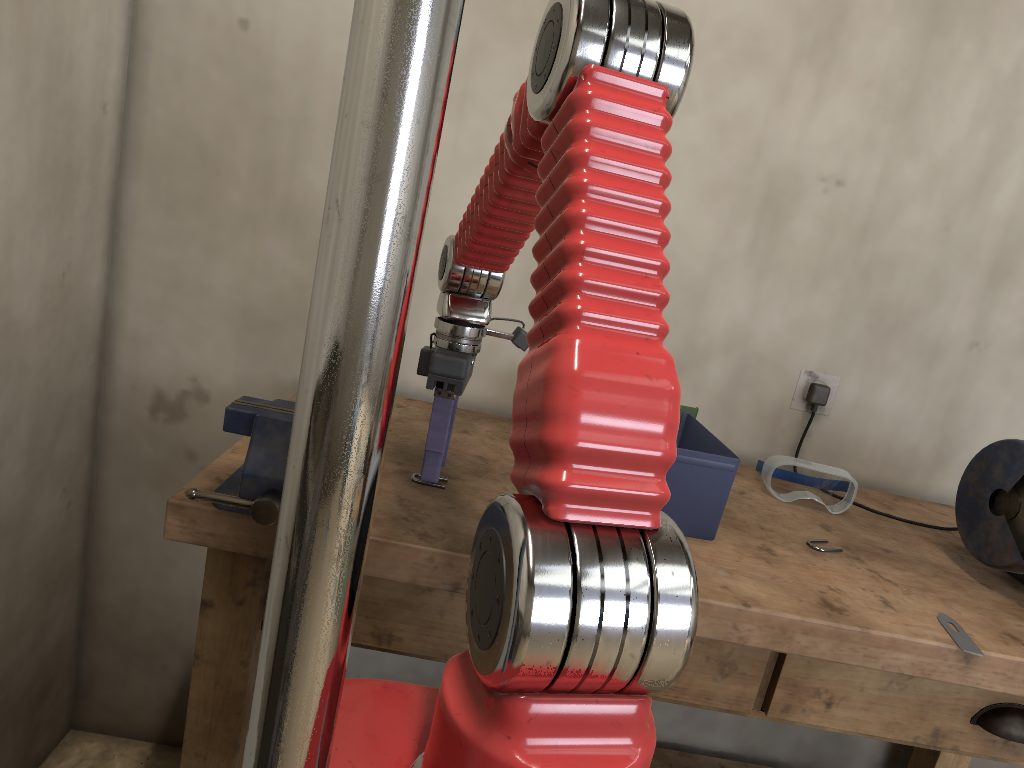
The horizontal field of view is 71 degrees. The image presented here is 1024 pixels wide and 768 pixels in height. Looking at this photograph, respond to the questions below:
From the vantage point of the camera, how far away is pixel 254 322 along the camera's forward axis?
1374mm

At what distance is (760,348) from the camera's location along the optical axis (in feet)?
4.578

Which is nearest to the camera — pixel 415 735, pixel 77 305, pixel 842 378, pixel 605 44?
pixel 605 44

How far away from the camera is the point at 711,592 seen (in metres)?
0.848

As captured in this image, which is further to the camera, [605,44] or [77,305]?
[77,305]

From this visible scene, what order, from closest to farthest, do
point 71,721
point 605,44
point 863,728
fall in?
point 605,44, point 863,728, point 71,721

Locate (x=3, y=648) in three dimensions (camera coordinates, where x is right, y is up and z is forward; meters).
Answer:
(-0.882, -0.459, 1.249)

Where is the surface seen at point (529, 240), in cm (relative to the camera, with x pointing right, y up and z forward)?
(3.3, 26.8, 134.5)

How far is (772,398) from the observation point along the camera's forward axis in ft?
4.651

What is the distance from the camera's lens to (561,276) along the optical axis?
0.476m

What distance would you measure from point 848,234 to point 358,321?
1.256 meters

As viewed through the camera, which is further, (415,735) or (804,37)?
(804,37)

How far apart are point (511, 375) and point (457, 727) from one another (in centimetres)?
97.5

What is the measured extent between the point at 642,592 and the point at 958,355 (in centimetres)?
126.4

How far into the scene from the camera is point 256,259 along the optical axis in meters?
1.348

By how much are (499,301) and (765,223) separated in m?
0.517

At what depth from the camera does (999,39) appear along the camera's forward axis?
127.6 cm

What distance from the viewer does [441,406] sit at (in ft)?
3.047

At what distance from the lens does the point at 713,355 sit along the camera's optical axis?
1397 millimetres

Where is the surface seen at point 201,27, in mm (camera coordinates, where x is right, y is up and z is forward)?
(-543, 623, 1259)

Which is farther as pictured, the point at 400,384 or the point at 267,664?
the point at 400,384

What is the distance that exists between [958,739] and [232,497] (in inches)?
37.52

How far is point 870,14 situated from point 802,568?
38.34 inches
